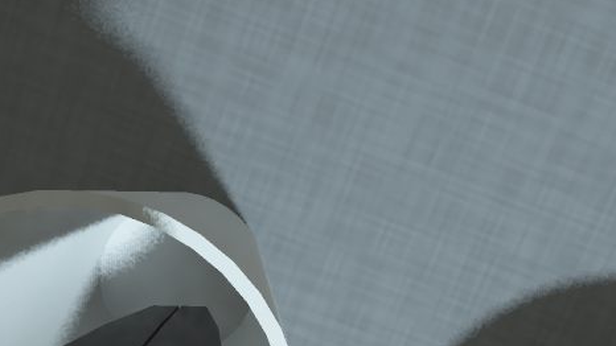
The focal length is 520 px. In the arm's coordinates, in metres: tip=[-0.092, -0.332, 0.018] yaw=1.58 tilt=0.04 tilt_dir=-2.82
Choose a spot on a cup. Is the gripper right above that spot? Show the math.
Cup: pixel (61, 289)
Where the gripper would land: (221, 261)
Gap right in the picture ≈ -0.046 m
Gap up in the picture ≈ -0.004 m
Picture right, in the arm's axes = (cos(yaw), sin(yaw)) = (cos(1.58), sin(1.58)) = (-0.009, 1.000)
Picture up, in the arm's axes = (-sin(yaw), cos(yaw)) = (-1.000, -0.009)
Move = gap right × picture right + gap up × picture up = -0.046 × (-0.009, 1.000) + (-0.004) × (-1.000, -0.009) = (0.004, -0.046) m
Target = tip + move = (-0.092, -0.332) + (0.004, -0.046) = (-0.088, -0.378) m
Length of the move = √(0.004² + (-0.046)²) = 0.046 m
Lined up (within 0.02 m)? 0.046 ≥ 0.02, so no
